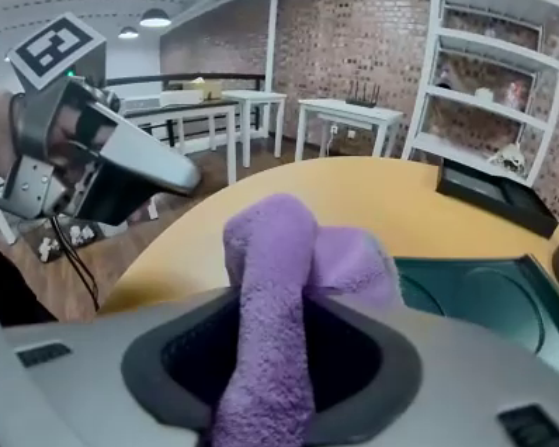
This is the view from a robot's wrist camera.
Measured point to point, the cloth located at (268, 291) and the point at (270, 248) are 2 cm apart.
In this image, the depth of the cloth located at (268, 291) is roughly 9 cm.
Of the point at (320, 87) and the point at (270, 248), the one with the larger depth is the point at (320, 87).
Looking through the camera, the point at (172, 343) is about 6 cm away.
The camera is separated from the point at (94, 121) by 11 cm.
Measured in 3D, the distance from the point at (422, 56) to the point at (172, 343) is 255 cm.
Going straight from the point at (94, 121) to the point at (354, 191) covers 40 cm.
